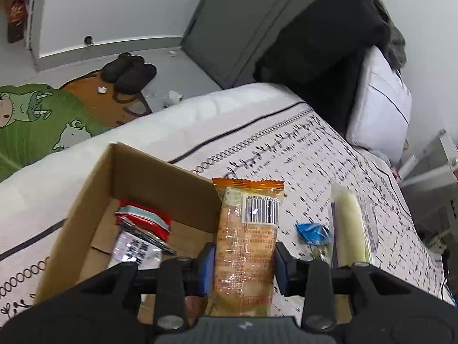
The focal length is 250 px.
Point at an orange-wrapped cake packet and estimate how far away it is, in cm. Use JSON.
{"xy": [246, 232], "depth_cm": 13.7}
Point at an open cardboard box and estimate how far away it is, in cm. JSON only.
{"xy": [87, 195], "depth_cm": 19.1}
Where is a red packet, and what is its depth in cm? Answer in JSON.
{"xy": [143, 219], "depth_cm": 26.8}
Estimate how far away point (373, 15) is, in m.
0.460
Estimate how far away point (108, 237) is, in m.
0.251
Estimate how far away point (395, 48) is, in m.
0.592
